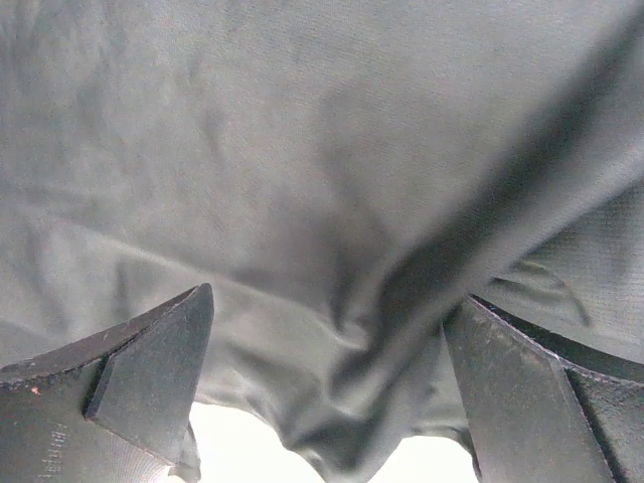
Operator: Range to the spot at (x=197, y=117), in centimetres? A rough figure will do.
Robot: 15 centimetres
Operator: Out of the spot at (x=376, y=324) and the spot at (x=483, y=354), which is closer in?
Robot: The spot at (x=483, y=354)
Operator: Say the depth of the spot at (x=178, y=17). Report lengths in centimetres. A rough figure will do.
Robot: 13 centimetres
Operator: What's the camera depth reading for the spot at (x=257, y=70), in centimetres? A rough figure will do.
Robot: 14 centimetres
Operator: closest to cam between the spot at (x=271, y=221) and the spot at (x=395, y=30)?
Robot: The spot at (x=395, y=30)
